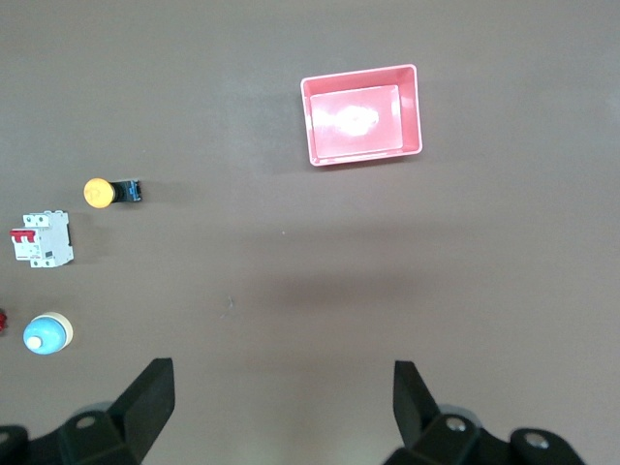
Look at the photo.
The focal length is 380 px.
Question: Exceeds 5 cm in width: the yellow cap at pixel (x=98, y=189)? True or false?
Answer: false

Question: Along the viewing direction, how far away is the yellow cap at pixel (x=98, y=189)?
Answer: about 0.486 m

